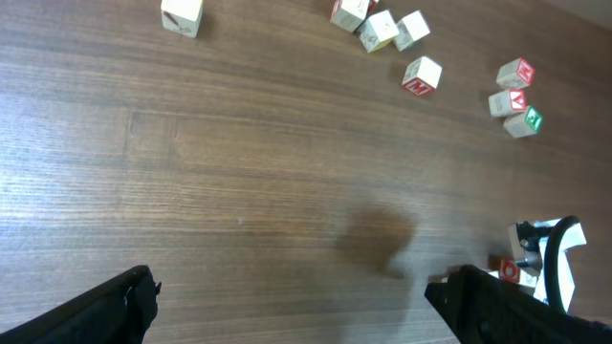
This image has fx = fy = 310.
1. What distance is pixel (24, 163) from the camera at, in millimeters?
242
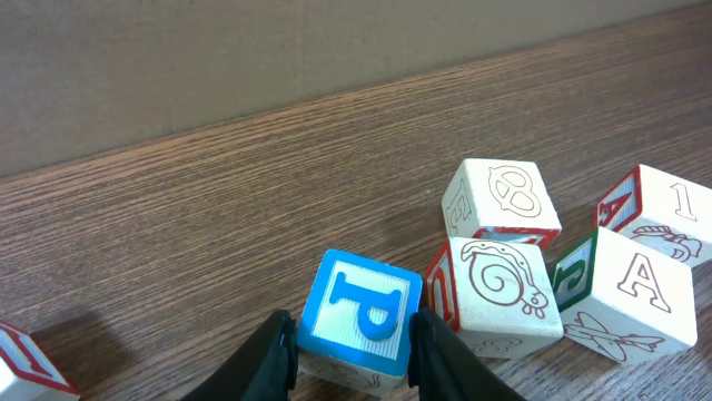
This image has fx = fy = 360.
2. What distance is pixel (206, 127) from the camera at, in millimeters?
184
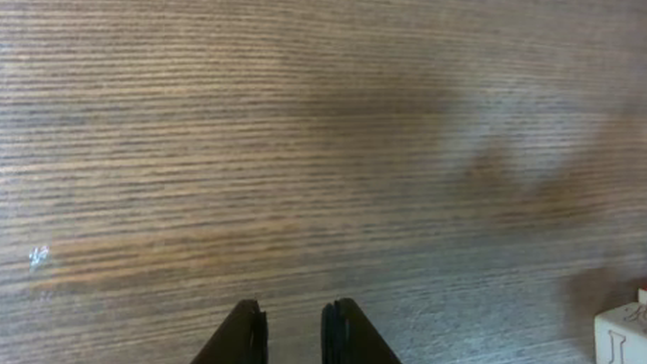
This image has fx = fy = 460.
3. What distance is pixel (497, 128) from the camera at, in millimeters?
206
